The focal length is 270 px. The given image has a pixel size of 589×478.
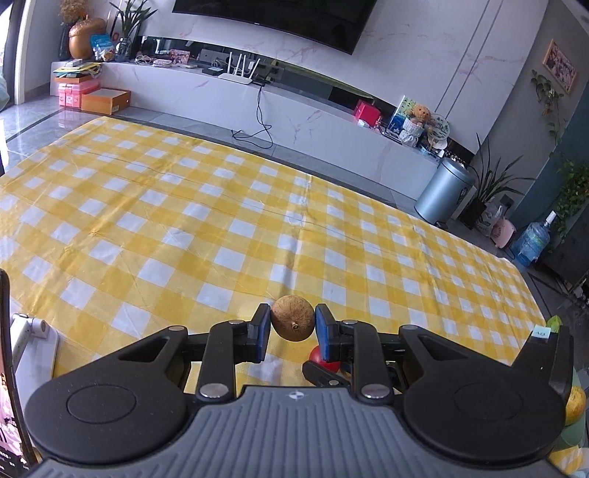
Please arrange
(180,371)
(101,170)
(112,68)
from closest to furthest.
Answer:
(180,371)
(101,170)
(112,68)

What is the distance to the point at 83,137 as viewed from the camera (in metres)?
0.367

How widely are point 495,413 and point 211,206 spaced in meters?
0.360

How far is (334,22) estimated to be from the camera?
122.3 cm

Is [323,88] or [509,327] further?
[323,88]

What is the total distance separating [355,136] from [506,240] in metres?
1.528

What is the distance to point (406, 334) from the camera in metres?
0.093

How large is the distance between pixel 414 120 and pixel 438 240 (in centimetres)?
141.0

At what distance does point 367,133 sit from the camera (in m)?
1.535

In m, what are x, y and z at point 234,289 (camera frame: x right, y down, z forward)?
(-0.062, 0.044, 0.271)

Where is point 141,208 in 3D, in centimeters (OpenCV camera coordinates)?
(-19.2, -4.6, 30.3)

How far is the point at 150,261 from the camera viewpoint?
0.255m

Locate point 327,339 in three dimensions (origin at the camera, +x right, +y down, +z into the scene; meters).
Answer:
(0.013, 0.037, 0.105)

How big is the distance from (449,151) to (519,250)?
3.918ft

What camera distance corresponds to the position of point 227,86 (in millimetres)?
1392

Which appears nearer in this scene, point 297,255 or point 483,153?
point 297,255

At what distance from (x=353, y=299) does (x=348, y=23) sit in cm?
167.7

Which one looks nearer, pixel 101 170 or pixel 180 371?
pixel 180 371

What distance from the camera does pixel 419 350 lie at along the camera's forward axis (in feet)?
0.257

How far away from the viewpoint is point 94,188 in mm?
295

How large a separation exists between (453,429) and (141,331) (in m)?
0.232

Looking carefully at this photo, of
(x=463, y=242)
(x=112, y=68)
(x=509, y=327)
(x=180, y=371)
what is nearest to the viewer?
(x=180, y=371)

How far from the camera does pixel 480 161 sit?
1.744 meters
